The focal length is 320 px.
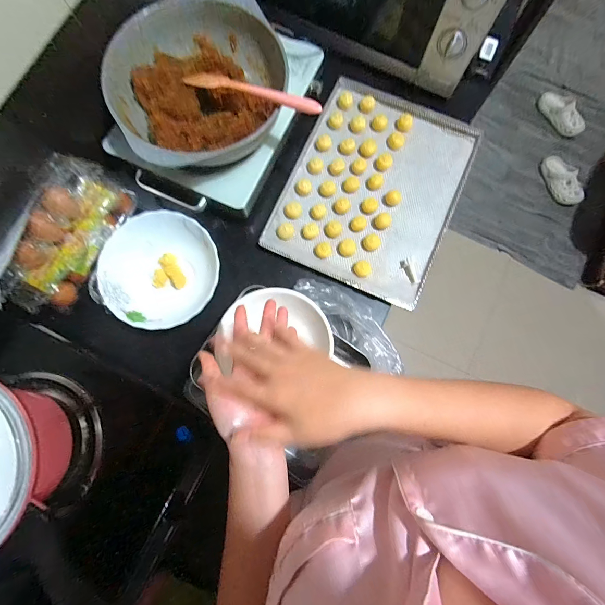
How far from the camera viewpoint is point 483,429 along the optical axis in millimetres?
296

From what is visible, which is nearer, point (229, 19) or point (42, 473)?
point (42, 473)

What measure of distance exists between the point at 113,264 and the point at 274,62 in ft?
1.449

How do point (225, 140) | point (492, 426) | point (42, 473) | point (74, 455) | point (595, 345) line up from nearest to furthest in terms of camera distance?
point (492, 426) < point (42, 473) < point (74, 455) < point (225, 140) < point (595, 345)

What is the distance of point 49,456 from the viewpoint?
14.16 inches

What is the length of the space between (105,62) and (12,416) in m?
0.533

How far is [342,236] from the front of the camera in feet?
2.004

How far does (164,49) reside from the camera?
58.0cm

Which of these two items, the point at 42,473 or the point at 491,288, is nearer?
the point at 42,473

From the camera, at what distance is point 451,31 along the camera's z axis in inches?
22.05

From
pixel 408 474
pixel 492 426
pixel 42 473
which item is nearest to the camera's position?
pixel 408 474

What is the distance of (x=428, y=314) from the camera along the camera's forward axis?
1.746m

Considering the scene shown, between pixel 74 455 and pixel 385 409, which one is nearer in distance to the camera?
pixel 385 409

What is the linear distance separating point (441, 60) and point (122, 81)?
0.557m

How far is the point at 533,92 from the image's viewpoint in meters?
1.706

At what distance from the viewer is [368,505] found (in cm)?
26.1

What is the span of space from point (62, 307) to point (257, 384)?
41.6 cm

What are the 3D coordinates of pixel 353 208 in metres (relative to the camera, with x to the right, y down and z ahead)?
(0.100, -0.181, 0.637)

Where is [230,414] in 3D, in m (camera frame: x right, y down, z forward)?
(-0.071, 0.112, 0.310)

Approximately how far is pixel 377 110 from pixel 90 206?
56.7 centimetres

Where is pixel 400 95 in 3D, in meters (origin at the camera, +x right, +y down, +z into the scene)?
(0.201, -0.422, 0.678)

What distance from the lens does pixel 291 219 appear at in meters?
0.611

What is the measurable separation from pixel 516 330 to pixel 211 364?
1.723 m
